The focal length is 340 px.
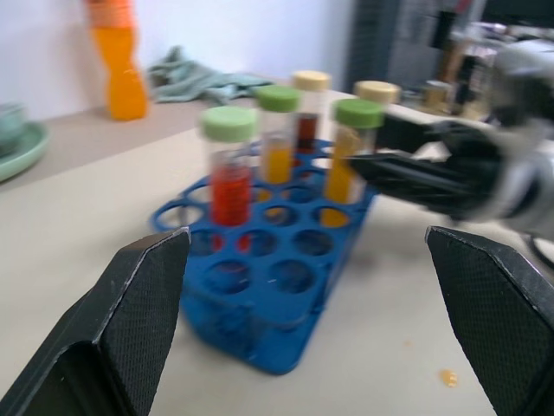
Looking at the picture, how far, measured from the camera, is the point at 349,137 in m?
0.239

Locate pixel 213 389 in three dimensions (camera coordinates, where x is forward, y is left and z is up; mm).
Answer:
(183, 34, -97)

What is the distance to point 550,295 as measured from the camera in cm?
6.3

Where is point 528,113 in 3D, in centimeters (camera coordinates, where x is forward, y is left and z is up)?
(21.2, -15.9, 6.0)

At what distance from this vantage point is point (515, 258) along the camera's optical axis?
0.072 metres

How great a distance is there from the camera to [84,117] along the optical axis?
54.6cm

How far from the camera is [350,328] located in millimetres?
221

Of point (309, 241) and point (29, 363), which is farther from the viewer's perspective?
point (309, 241)

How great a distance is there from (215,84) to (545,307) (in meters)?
0.669

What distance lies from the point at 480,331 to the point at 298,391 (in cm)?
13.4

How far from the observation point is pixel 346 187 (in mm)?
260

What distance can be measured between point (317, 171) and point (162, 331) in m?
0.257

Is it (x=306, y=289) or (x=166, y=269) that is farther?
(x=306, y=289)

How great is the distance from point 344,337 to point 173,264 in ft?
0.528

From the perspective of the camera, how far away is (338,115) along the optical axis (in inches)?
9.35

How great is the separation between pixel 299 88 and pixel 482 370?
280mm

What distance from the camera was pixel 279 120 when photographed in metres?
0.261

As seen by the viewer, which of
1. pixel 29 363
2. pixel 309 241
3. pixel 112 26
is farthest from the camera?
pixel 112 26

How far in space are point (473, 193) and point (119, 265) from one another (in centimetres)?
22.7

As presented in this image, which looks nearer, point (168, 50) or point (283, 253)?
point (283, 253)

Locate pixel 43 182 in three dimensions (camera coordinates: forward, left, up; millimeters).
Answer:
(368, 252, 29)

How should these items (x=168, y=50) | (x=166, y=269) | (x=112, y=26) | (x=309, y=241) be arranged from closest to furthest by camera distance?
1. (x=166, y=269)
2. (x=309, y=241)
3. (x=112, y=26)
4. (x=168, y=50)

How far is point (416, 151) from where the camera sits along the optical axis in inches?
11.62
